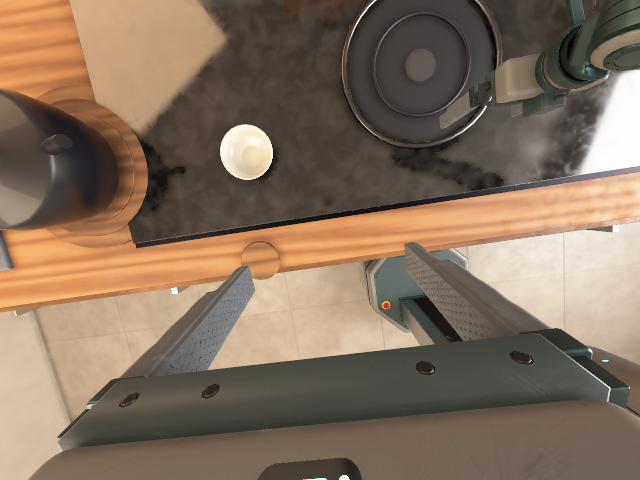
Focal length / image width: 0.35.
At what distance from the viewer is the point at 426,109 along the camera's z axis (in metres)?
0.595

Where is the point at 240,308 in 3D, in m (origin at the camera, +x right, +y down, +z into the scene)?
(-0.057, 0.050, 0.178)

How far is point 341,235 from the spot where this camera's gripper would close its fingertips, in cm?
47.4

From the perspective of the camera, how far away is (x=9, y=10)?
24.40 inches

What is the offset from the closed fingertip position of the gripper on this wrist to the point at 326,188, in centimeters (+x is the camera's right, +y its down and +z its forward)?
(1.1, -15.5, 42.5)

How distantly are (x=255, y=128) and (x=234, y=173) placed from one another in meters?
0.115

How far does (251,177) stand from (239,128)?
11.4 cm

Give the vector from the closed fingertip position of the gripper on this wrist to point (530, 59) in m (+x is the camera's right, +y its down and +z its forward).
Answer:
(0.267, -0.257, 0.113)

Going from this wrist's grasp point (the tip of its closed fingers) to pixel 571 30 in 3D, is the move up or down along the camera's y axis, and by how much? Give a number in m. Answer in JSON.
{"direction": "up", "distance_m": 0.267}

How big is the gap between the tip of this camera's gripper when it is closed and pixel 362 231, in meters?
0.481

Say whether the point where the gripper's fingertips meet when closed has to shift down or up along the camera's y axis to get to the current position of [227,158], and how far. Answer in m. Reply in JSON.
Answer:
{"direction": "up", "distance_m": 0.220}

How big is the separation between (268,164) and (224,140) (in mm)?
113

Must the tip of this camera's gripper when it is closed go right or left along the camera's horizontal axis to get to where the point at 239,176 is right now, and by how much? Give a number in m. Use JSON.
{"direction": "left", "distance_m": 0.197}

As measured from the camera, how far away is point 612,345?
5.421ft

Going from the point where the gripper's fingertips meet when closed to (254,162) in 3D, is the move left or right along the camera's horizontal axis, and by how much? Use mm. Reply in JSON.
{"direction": "left", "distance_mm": 171}

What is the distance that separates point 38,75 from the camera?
25.21 inches

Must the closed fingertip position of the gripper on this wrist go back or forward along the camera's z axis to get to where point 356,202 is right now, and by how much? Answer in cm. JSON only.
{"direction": "forward", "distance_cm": 42.8}

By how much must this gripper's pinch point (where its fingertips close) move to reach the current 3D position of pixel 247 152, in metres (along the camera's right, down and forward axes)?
(-0.188, -0.243, 0.411)

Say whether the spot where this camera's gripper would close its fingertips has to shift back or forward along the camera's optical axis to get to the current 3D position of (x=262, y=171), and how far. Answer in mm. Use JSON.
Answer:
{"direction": "forward", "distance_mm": 401}

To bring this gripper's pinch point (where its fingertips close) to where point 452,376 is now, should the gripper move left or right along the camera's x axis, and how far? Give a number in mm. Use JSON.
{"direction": "right", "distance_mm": 27}
